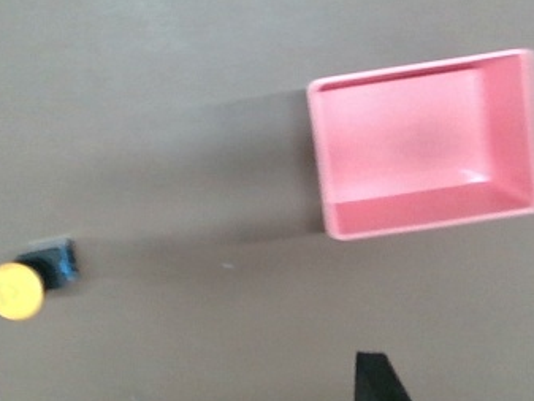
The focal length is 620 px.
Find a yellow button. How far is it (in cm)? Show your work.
Location: (15, 289)
Edge pixels: (15, 263), (15, 319)
Apparent span = 319 − 263 = 56 px
Actual span ≈ 3.8 cm
Depth = focal length × actual span / apparent span = 620 × 3.8 / 56 = 42.1 cm
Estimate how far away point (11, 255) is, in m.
0.489
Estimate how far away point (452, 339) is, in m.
0.490
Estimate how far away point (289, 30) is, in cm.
46.5
